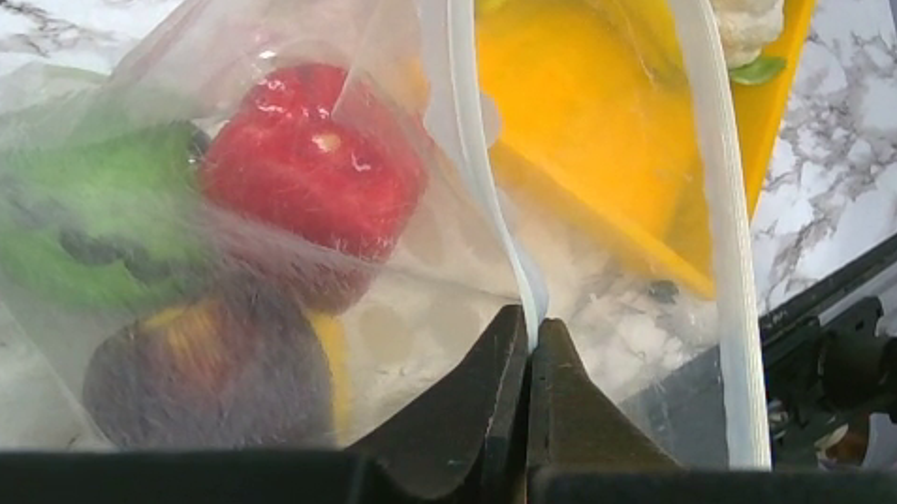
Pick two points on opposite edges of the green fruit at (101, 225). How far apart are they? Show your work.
Real span: about 6.6 cm
Edge pixels: (87, 143), (115, 306)
Span in the image = sqrt((115 - 87)^2 + (306 - 143)^2) = 165 px
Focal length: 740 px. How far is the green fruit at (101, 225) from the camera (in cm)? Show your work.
Depth = focal length * real span / span in the image = 740 * 6.6 / 165 = 29.6 cm
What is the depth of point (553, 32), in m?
0.470
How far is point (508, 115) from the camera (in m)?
0.443
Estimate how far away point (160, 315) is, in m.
0.281
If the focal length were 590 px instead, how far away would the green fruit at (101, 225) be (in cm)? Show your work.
Depth = focal length * real span / span in the image = 590 * 6.6 / 165 = 23.6 cm
